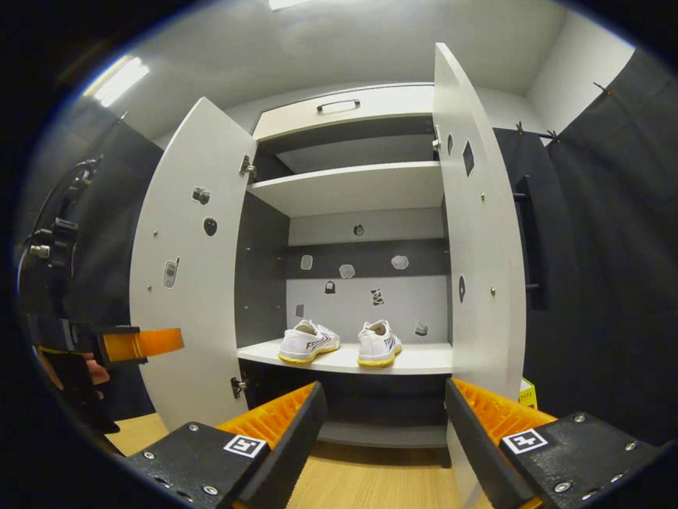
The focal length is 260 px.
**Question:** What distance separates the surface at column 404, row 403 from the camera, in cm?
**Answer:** The camera is 56.0 centimetres from the surface at column 404, row 403.

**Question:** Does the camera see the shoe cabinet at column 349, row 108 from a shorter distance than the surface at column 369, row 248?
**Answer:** Yes.

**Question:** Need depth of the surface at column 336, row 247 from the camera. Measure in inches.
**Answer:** Estimated at 32.4 inches.

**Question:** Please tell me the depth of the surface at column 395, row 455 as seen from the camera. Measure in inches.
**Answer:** The camera is 16.4 inches from the surface at column 395, row 455.

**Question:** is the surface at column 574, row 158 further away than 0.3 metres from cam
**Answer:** Yes.

